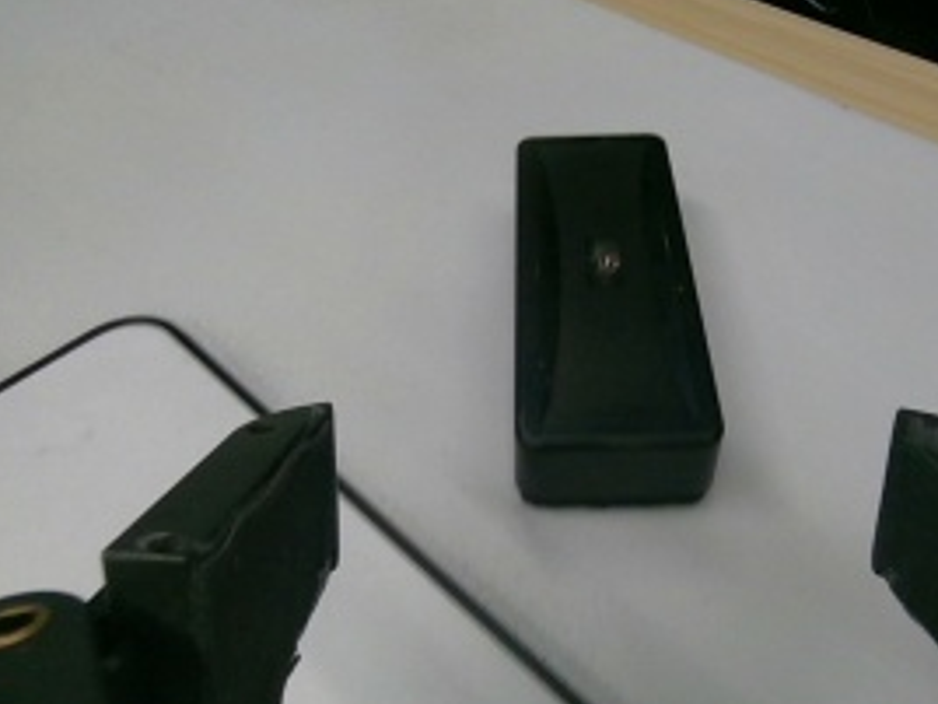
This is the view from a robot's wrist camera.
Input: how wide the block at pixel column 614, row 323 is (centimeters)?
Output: 4.9
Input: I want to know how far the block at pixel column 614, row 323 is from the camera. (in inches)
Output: 7.9
